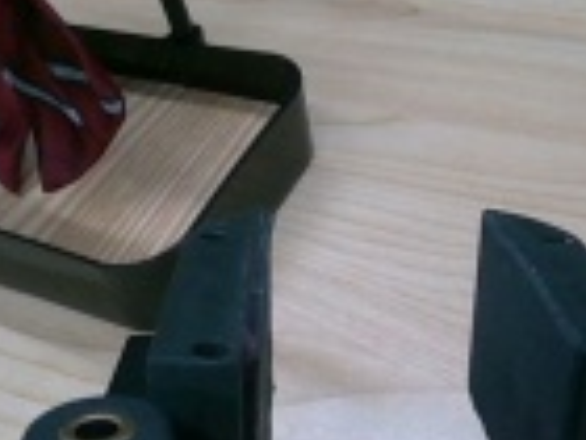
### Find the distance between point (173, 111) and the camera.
Point (173, 111) sits about 12.8 in away.

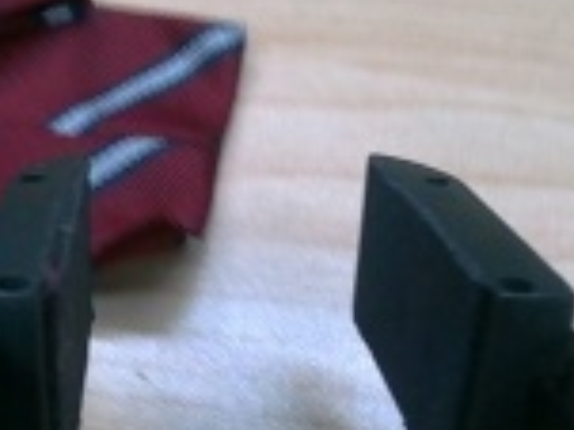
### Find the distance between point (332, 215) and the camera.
Point (332, 215) sits about 5.7 in away.

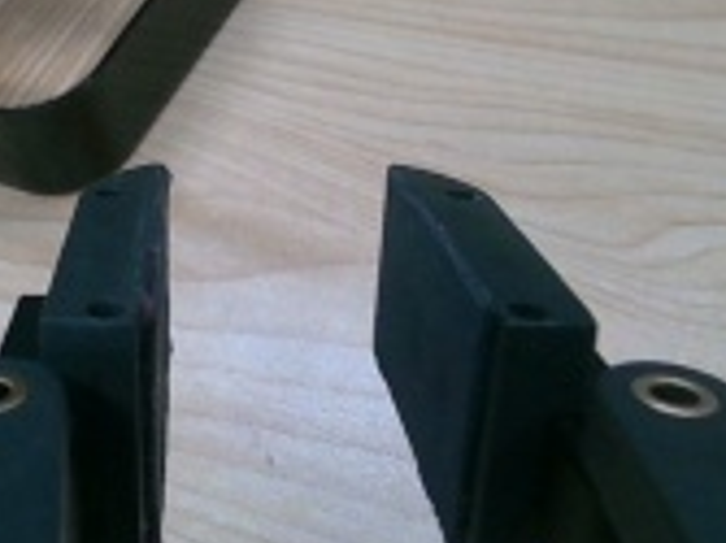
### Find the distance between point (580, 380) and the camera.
Point (580, 380) sits about 3.1 in away.

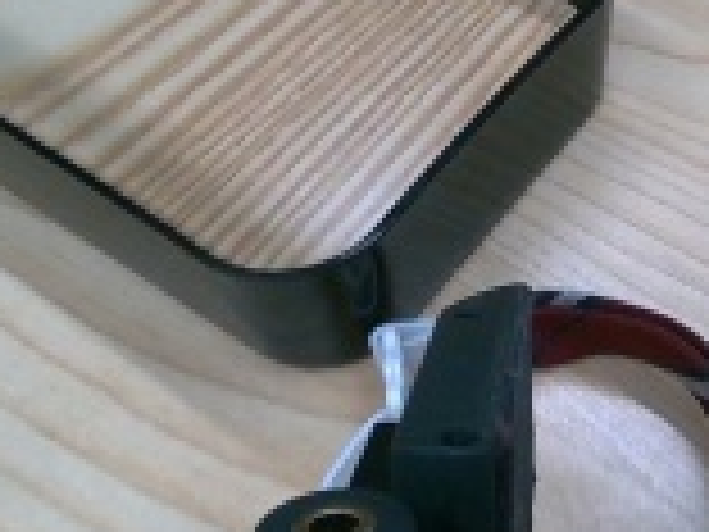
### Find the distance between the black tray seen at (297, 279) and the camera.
The black tray seen at (297, 279) sits about 6.0 in away.

